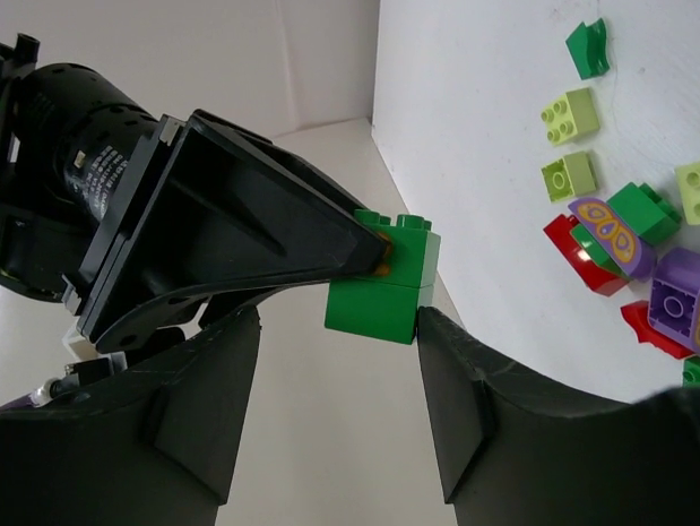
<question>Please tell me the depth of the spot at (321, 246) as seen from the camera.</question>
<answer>14.8 cm.</answer>
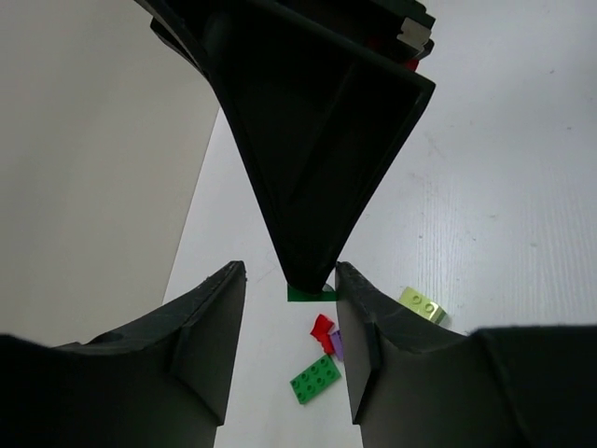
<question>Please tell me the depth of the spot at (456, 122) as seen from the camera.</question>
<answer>50.0 cm.</answer>
